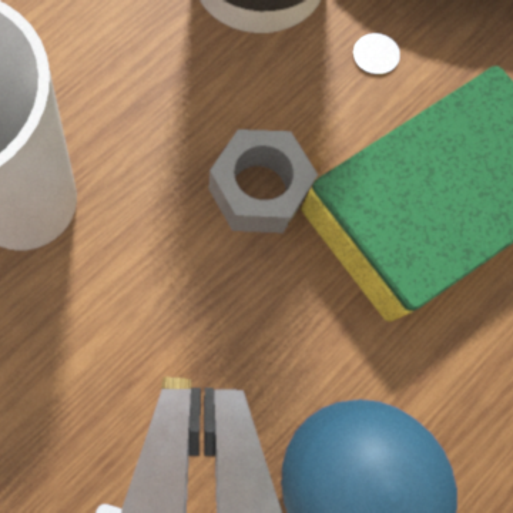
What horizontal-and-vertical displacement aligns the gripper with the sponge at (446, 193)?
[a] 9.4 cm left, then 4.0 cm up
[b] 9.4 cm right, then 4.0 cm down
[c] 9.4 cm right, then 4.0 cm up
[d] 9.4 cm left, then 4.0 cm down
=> [c]
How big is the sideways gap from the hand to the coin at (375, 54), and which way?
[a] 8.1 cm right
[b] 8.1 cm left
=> [a]
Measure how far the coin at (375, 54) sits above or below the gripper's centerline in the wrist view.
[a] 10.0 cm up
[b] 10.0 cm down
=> [a]
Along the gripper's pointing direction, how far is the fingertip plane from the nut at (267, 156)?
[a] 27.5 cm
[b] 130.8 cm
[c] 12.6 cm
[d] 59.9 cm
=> [c]
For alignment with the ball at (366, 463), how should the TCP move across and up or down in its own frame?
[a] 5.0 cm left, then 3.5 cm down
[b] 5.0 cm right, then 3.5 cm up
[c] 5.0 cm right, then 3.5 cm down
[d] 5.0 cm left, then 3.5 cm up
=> [c]
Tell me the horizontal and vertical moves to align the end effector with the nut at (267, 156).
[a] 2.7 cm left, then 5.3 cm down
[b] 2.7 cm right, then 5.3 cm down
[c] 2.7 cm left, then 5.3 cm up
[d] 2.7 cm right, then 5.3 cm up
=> [d]
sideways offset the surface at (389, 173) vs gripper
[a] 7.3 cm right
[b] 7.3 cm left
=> [a]
